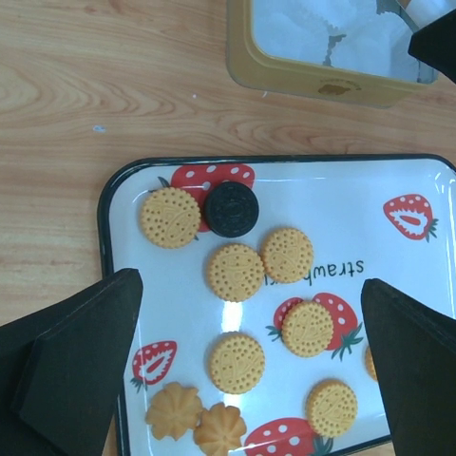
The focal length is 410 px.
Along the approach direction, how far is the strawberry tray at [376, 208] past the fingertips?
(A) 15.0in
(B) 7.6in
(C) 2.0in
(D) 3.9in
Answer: (B)
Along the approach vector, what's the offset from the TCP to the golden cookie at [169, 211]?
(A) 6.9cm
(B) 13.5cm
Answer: (B)
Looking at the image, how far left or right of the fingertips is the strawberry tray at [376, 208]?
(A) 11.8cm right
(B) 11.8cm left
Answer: (A)
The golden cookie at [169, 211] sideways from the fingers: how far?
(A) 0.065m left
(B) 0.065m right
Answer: (A)
